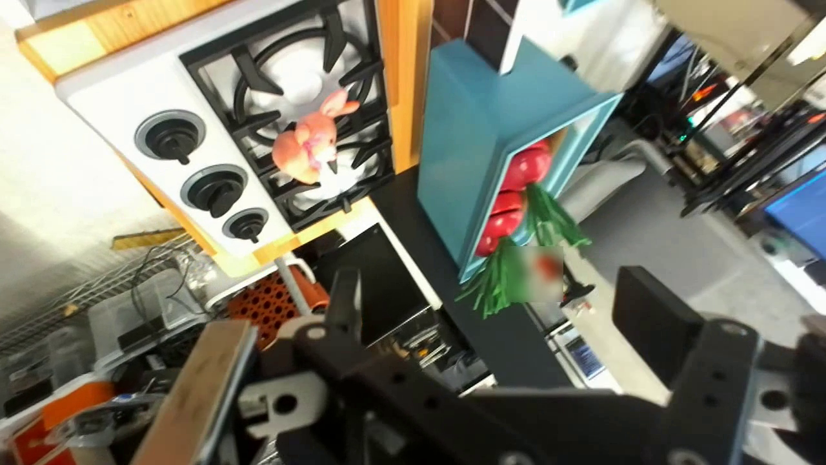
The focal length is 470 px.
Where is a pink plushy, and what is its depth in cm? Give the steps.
Location: (305, 146)
Endpoints: (286, 173), (347, 95)
Size in the image = √((347 - 286)² + (173 - 95)²) = 99 px
Actual size ≈ 8.1 cm
Depth = focal length · actual size / size in the image = 470 · 8.1 / 99 = 38.5 cm
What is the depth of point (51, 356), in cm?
124.2
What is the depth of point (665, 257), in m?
1.650
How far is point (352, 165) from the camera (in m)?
0.469
